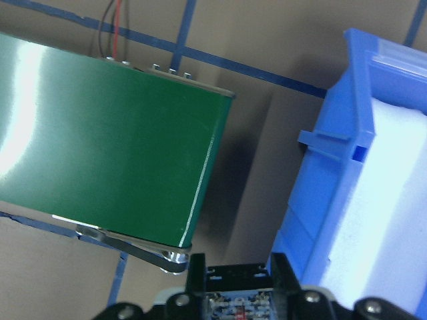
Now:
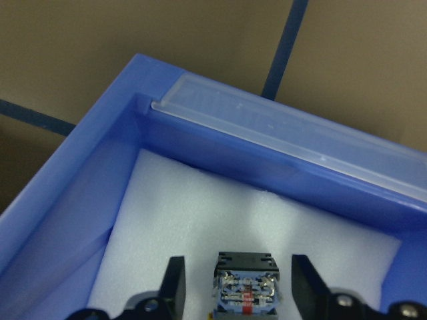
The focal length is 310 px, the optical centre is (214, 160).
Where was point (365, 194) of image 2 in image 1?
out of view
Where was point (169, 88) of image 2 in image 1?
[376, 47]
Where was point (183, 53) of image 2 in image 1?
[350, 23]
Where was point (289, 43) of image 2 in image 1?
[418, 15]
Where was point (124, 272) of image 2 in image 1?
hidden
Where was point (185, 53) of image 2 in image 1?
[351, 23]
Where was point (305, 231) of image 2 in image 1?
out of view
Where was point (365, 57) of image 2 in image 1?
out of view
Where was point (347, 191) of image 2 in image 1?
out of view
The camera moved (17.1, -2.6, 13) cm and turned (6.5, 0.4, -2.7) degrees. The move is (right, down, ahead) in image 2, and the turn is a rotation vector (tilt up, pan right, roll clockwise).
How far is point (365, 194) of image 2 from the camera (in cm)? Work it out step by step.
Match in image 1: out of view, so can't triangulate
Depth ~ 16.0 cm
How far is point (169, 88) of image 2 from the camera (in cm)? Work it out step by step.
Match in image 1: (376, 47)
Lens distortion: small
Without the rotation = (376, 47) rotated by (-6.5, -0.4, 2.7) degrees = (372, 93)
Disparity in x = 372 - 169 = 203 px
Pixels from centre = 372 - 214 = 158 px
Depth = (focal length * move right - pixels from centre * move ahead) / disparity = (310 * 17.1 - 158 * 13) / 203 = (5301 - 2054) / 203 = 3247 / 203 = 16.0 cm
